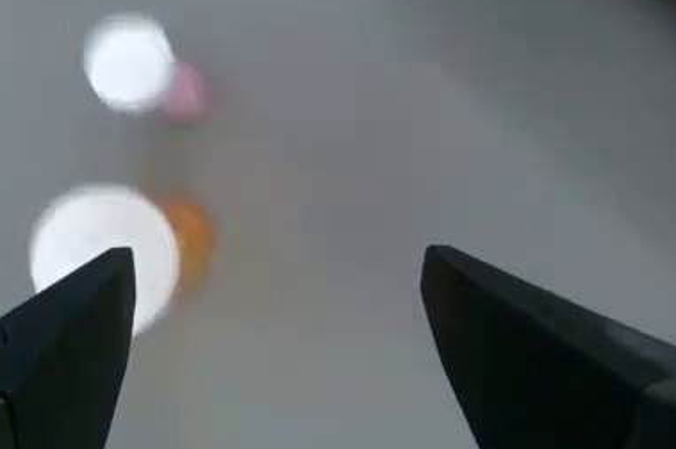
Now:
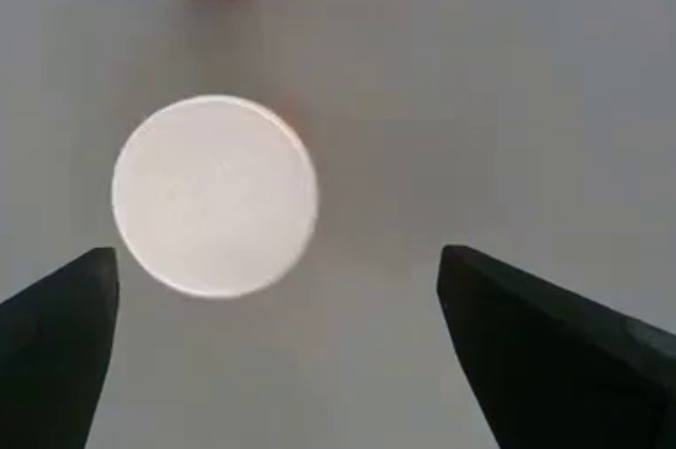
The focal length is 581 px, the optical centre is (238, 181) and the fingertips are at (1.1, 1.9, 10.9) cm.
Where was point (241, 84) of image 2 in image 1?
[167, 183]
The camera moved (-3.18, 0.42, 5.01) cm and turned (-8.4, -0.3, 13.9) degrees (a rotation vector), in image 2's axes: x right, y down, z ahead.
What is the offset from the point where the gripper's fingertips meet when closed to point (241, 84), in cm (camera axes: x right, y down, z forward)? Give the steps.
In image 1: (167, 183)
Lens distortion: small
Corrected for the turn = (167, 183) rotated by (8.4, 0.3, -13.9) degrees = (162, 115)
Parallax in x = 162 - 241 = -79 px
Pixels from centre = 162 - 238 = -76 px
Depth = (focal length * move right - pixels from centre * move ahead) / parallax = (581 * (-3.18) - (-76) * 5.01) / (-79) = (-1847.58 - (-380.76)) / (-79) = -1466.82 / (-79) = 18.6 cm
Right of the camera = (x - centre x) * depth / focal length = (241 - 238) * 18.6 / 581 = 0.1 cm
Down from the camera = (y - centre y) * depth / focal length = (84 - 181) * 18.6 / 581 = -3.1 cm
From the fingertips = (right, down, depth) - fingertips = (0.1, -3.1, 18.6) - (1.1, 1.9, 10.9) = (-1.0, -5.0, 7.7) cm
Is that point where the fingertips would close? no
